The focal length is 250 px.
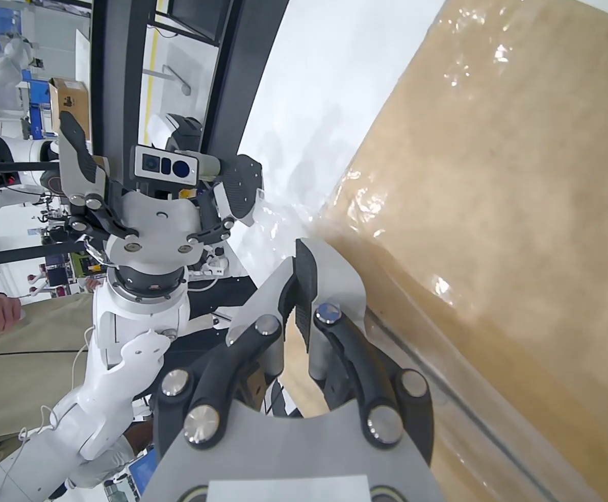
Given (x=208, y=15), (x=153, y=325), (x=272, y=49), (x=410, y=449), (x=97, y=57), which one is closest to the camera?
(x=410, y=449)

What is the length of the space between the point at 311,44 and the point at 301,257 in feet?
1.083

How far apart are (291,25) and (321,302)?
0.397 m

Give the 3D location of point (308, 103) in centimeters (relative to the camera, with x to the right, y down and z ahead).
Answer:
(0.5, -19.5, 32.2)

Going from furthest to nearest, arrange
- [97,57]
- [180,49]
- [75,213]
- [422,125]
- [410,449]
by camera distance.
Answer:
[180,49]
[97,57]
[75,213]
[422,125]
[410,449]

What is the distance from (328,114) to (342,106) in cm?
2.2

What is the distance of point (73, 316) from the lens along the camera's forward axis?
23.99 inches

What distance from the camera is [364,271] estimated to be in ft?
0.382

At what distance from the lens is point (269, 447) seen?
54 millimetres

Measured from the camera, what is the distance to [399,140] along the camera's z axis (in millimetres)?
95

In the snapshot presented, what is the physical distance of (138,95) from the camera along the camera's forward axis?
40.5 cm

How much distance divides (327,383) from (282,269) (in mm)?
48

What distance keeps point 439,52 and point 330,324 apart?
3.93 inches

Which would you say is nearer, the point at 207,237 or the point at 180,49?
the point at 207,237

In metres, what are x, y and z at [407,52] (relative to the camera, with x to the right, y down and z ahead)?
(0.101, -0.193, 0.225)

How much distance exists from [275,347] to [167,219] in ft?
0.540

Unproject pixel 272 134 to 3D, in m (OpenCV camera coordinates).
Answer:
(-0.052, -0.181, 0.382)

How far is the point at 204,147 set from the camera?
835 millimetres

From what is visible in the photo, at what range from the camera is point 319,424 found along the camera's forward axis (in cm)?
5.9

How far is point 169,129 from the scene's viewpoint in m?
1.199

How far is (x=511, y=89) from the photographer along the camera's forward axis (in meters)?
0.067

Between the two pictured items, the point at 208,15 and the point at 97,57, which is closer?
the point at 97,57

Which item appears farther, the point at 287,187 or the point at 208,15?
the point at 208,15
